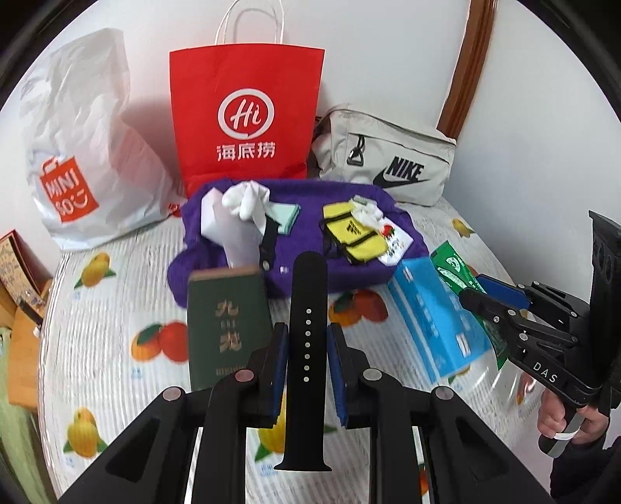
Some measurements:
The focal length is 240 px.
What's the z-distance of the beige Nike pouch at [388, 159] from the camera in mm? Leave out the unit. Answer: 414
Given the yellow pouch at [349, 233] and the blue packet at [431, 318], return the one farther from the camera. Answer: yellow pouch
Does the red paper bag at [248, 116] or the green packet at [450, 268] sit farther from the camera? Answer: red paper bag
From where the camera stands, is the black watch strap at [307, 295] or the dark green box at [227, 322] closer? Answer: black watch strap
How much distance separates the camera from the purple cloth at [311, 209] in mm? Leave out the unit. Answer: 407
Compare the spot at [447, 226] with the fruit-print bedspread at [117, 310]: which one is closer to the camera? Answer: fruit-print bedspread at [117, 310]
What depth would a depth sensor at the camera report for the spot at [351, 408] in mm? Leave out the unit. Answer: 69
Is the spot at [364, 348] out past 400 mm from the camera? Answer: no
